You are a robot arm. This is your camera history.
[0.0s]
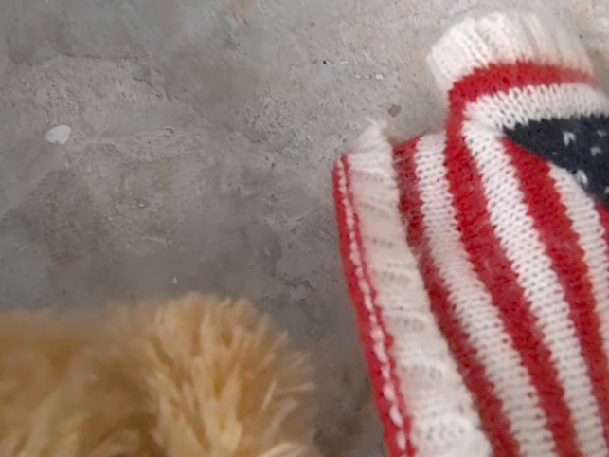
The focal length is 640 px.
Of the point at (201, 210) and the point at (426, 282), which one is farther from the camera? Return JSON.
{"result": "point at (201, 210)"}
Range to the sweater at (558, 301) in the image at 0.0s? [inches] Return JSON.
{"result_in": 5.5}
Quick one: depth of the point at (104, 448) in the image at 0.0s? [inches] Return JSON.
{"result_in": 4.3}
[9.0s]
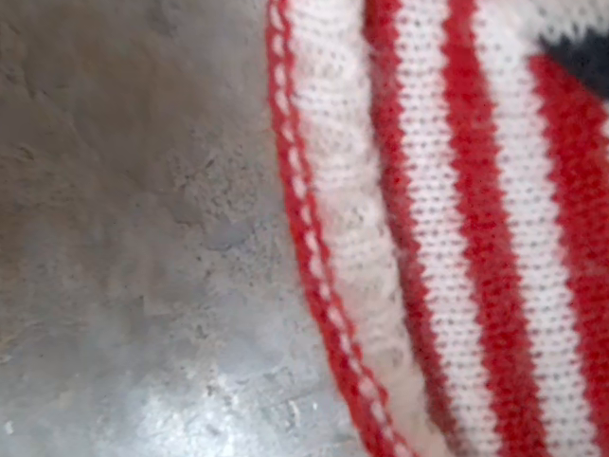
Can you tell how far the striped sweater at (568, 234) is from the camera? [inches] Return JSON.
{"result_in": 3.6}
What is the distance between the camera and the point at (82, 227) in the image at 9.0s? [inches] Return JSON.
{"result_in": 5.1}
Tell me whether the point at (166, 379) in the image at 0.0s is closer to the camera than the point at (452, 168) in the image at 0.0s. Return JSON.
{"result": true}
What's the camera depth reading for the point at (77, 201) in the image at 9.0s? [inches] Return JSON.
{"result_in": 5.1}
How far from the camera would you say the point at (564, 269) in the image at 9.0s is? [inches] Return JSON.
{"result_in": 3.6}
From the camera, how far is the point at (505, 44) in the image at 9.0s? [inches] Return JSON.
{"result_in": 3.7}
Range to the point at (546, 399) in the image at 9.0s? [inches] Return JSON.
{"result_in": 3.7}
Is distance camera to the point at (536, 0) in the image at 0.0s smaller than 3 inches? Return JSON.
{"result": false}
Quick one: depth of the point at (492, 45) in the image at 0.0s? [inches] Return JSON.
{"result_in": 6.8}
